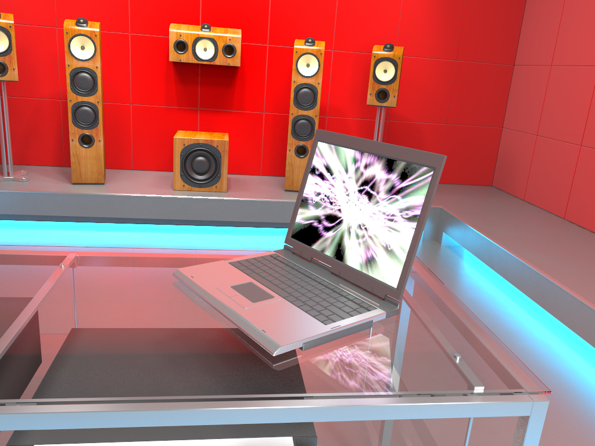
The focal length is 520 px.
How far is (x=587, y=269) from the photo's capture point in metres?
2.55

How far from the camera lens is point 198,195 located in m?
3.40

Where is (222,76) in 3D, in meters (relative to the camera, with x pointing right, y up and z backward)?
(-0.56, 1.11, -3.89)

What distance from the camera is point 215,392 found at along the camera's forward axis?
26.1 inches

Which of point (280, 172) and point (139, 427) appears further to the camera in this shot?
point (280, 172)

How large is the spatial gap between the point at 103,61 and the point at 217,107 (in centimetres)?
87

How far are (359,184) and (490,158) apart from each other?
3726 millimetres

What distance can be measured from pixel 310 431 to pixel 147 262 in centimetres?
49

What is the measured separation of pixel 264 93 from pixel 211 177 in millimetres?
903

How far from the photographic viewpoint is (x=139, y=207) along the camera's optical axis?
3.30 m

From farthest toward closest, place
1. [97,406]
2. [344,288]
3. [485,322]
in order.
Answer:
[485,322] → [344,288] → [97,406]

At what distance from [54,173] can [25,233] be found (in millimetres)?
658

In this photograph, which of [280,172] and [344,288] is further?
[280,172]

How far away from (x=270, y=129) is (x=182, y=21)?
101cm

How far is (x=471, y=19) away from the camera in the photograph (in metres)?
4.01

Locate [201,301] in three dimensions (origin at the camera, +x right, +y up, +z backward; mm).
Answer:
(-169, -139, -911)

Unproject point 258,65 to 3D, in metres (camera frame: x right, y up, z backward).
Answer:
(-0.30, 1.19, -3.90)

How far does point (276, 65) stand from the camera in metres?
3.92

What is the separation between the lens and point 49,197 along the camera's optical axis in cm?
321

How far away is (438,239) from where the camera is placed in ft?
11.8

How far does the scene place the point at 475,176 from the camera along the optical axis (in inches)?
173

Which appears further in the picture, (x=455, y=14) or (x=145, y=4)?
(x=455, y=14)

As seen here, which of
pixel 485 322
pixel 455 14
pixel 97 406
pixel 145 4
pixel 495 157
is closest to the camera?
pixel 97 406
